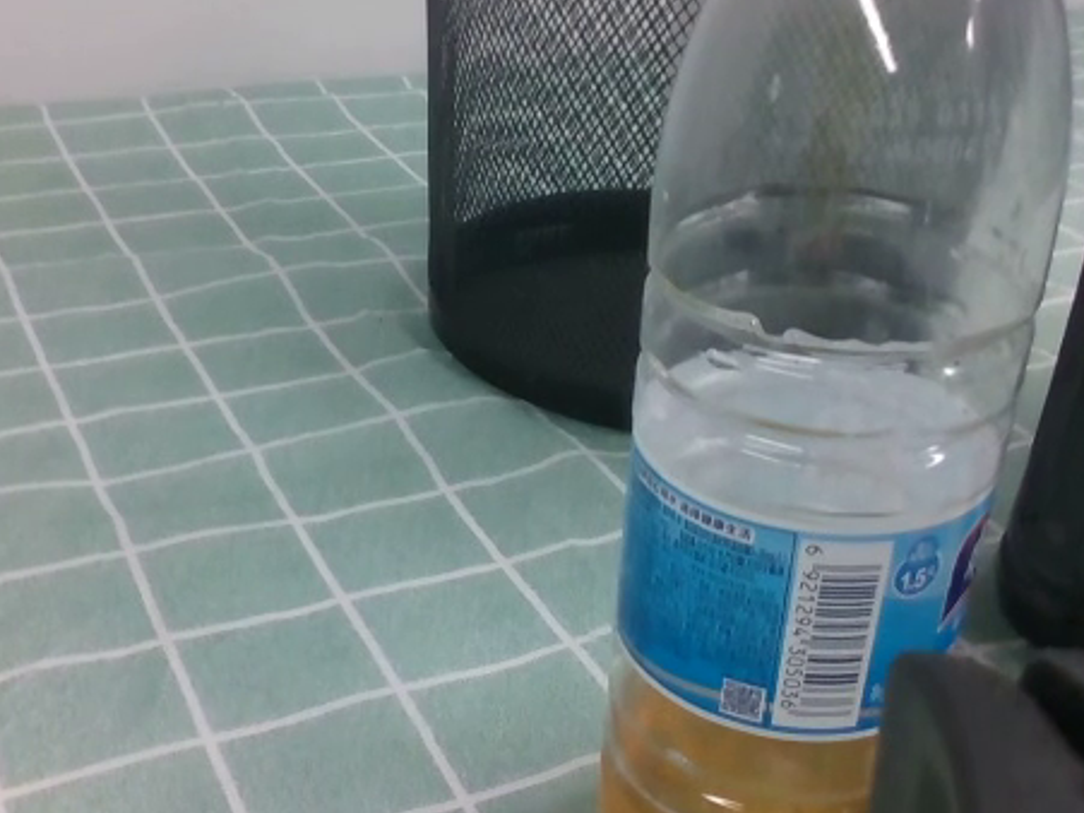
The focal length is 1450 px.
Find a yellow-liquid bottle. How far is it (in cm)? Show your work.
Position in the image: (840, 460)
Edges: (637, 363), (1009, 428)
Size in the image = √((1009 - 637)² + (428 - 363)²) = 378 px
Real size ≈ 6.0 cm
Distance from the camera = focal length · real size / size in the image = 1450 · 6.0 / 378 = 23.0 cm
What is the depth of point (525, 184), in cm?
48.3
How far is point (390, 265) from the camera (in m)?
0.561
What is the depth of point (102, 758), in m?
0.331
